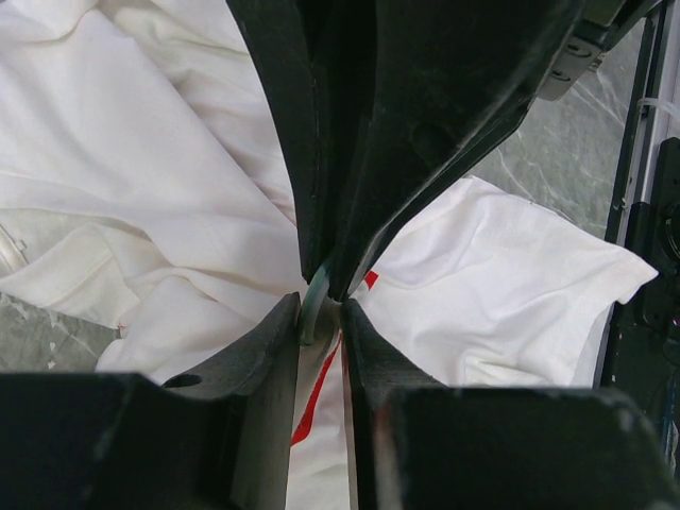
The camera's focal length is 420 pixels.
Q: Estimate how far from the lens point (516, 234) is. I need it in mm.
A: 325 mm
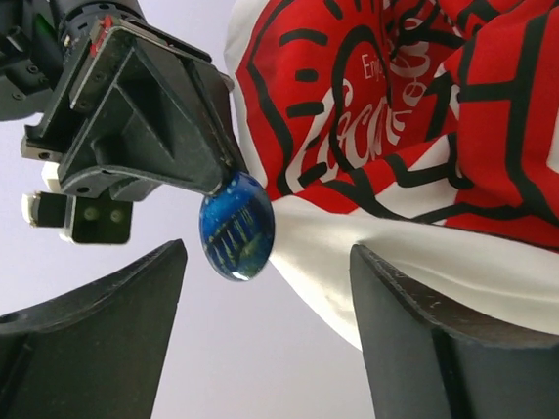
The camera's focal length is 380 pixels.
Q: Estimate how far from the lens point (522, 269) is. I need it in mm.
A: 134 mm
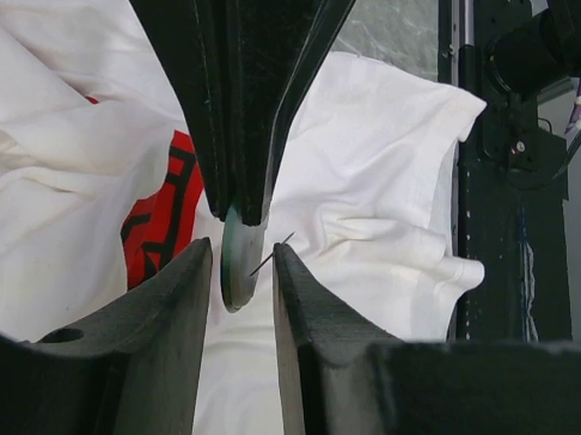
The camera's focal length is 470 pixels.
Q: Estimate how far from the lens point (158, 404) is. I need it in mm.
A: 78 mm
